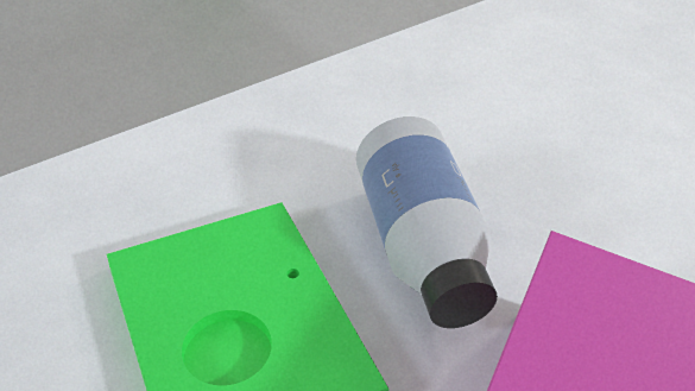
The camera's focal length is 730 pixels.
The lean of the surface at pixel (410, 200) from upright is 59°.
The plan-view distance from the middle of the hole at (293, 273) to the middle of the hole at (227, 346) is 0.046 metres.
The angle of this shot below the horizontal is 44°.
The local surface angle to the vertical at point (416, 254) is 30°.
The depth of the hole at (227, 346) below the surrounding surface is 0.007 metres.
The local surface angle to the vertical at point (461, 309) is 0°.
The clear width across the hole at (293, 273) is 0.006 metres.
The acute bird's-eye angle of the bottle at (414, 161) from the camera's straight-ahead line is 15°.
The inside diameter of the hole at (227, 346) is 0.036 metres.
